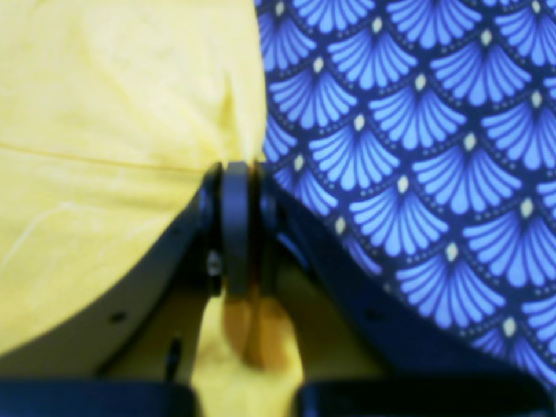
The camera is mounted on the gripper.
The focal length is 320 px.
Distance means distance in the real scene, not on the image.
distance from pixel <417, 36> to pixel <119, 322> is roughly 138 millimetres
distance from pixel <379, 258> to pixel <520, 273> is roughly 47 millimetres
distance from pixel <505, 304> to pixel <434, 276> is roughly 24 millimetres
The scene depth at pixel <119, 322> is 55 millimetres.
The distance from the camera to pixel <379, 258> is 117 millimetres.
